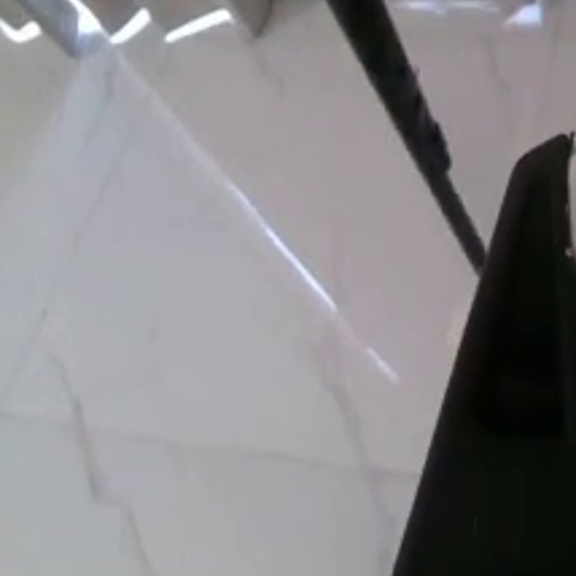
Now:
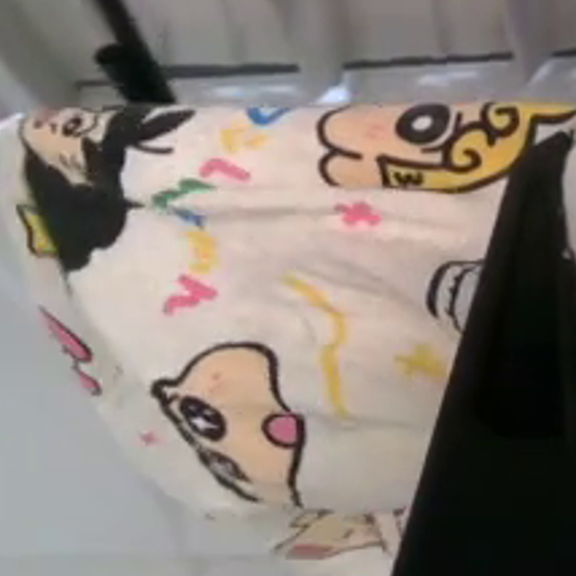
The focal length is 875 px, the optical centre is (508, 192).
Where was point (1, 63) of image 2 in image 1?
out of view
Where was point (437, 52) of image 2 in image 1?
out of view
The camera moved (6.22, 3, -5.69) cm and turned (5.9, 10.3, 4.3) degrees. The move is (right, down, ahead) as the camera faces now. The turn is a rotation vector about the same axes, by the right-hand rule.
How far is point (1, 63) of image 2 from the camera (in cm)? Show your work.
Same point in image 1: out of view, so can't triangulate
Depth by eye ~ 154.2 cm
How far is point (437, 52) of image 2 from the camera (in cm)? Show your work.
Same point in image 1: out of view, so can't triangulate
Depth by eye ~ 166.2 cm
